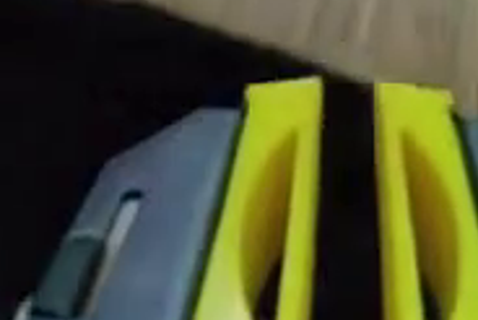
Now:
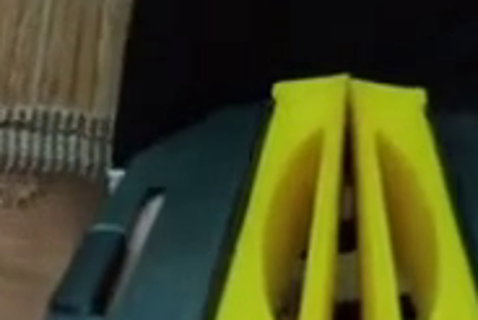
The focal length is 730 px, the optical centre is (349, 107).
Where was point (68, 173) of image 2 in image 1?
out of view
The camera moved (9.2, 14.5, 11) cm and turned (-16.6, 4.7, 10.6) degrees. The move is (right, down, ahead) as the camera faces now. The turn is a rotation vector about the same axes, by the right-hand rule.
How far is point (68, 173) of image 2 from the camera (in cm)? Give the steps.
Match in image 1: out of view, so can't triangulate
Depth ≈ 17.1 cm
